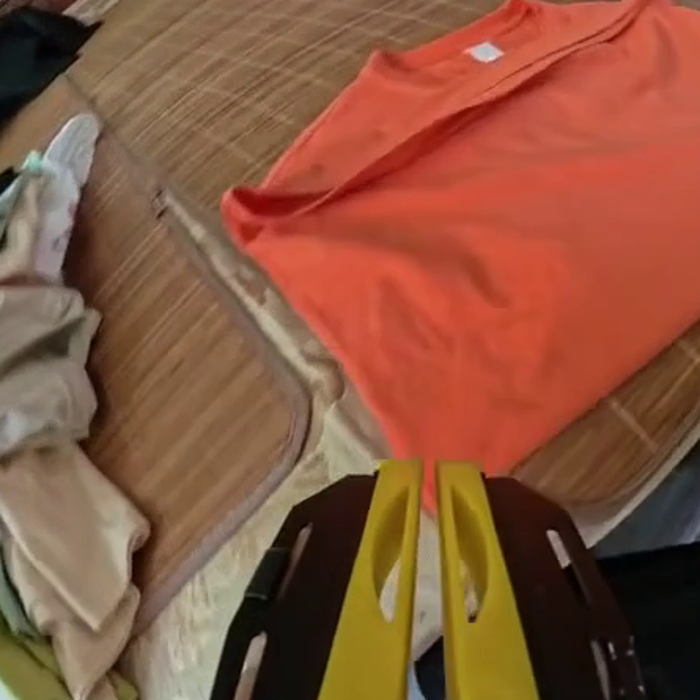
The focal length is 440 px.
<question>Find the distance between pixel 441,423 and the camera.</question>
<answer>30.4 centimetres</answer>
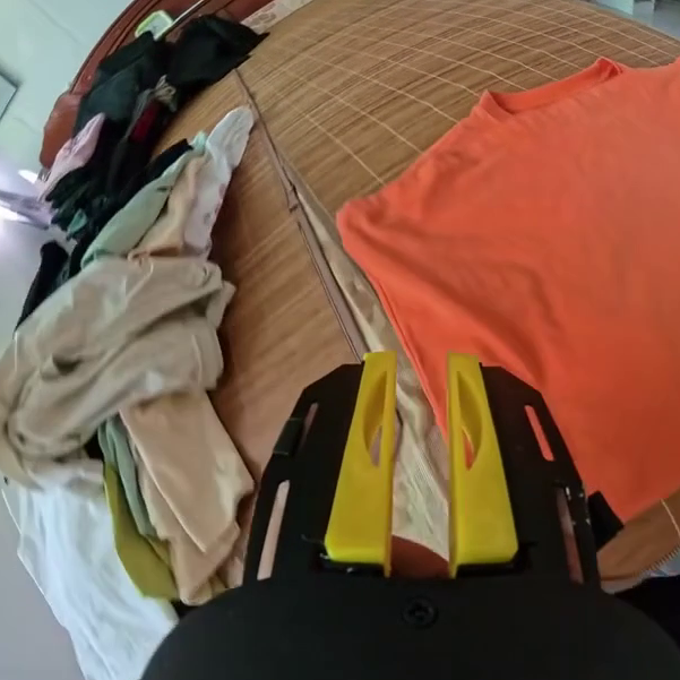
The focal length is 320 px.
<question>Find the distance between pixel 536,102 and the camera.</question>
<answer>33.3 centimetres</answer>
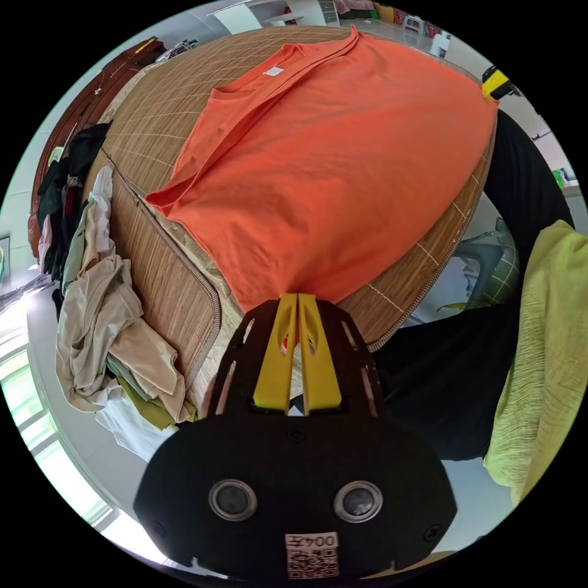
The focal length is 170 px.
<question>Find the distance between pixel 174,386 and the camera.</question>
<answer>31.9 centimetres</answer>
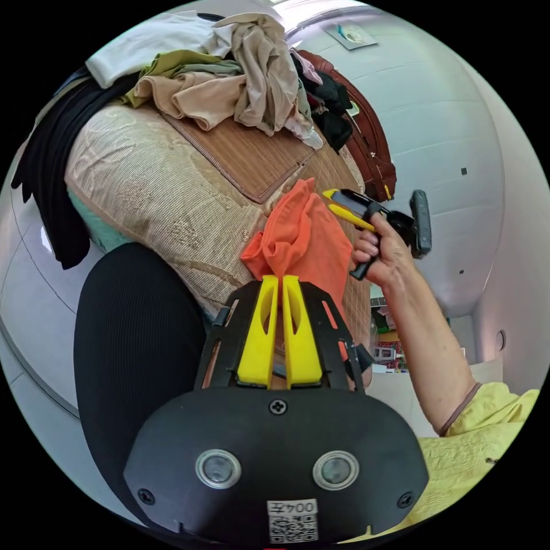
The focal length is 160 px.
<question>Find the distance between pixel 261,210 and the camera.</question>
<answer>31.0 centimetres</answer>
